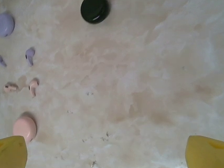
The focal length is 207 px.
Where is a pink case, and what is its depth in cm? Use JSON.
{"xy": [24, 127], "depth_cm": 38.2}
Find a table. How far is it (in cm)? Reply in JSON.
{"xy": [173, 71], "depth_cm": 28.7}
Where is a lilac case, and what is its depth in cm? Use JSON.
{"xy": [4, 24], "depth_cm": 41.9}
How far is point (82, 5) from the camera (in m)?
0.340
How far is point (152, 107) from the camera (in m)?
0.295
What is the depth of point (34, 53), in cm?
40.3
